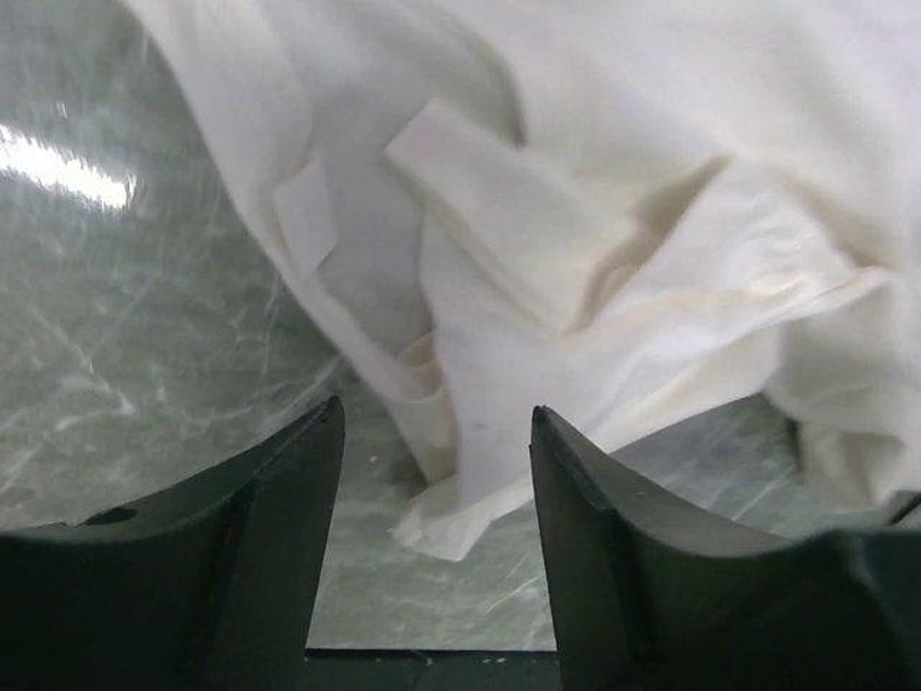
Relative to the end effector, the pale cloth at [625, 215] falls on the right.
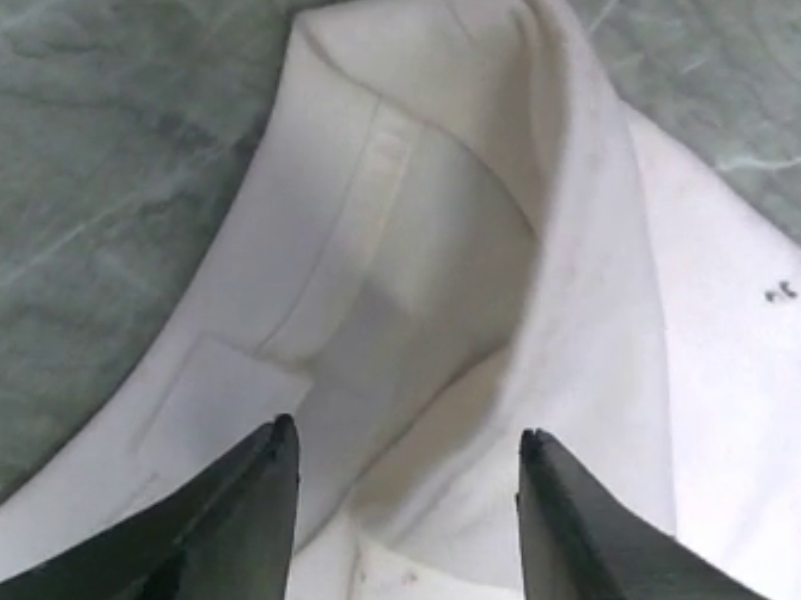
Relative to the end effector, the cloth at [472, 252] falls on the right.
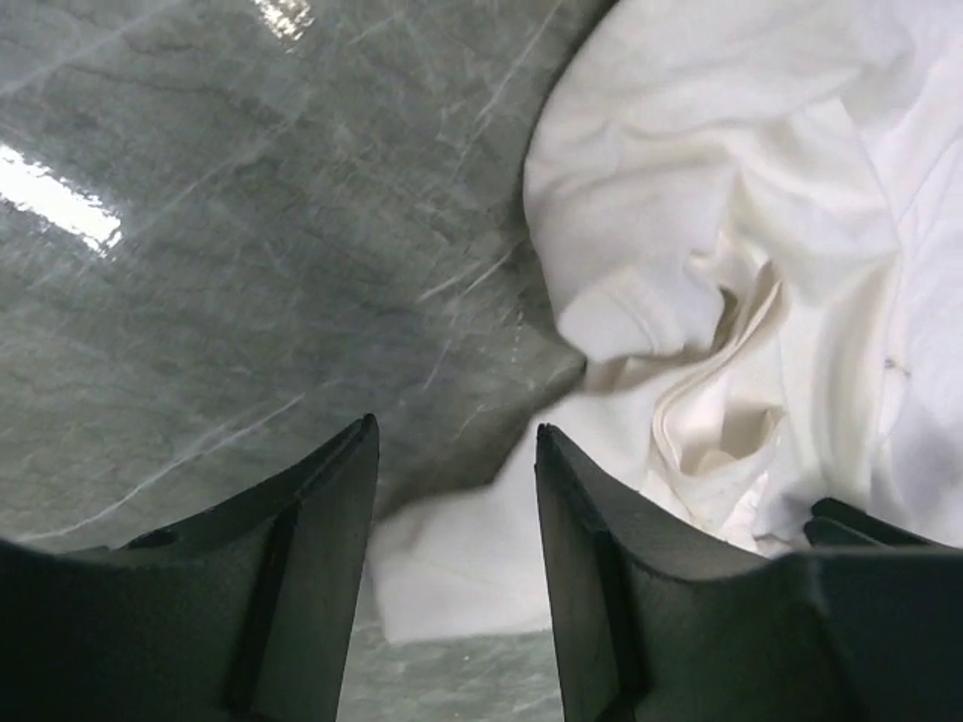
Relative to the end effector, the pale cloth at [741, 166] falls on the right.
